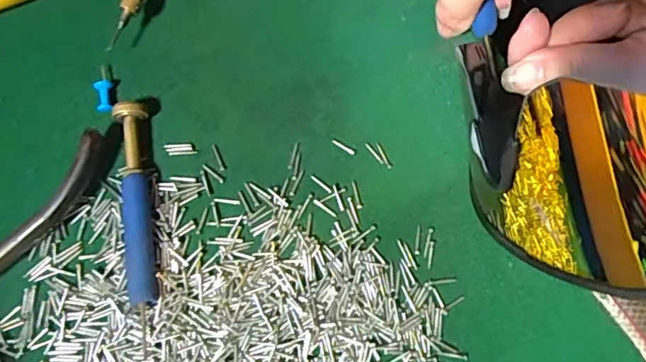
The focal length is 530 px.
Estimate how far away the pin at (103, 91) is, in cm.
24.2
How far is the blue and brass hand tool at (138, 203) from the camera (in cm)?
22.8
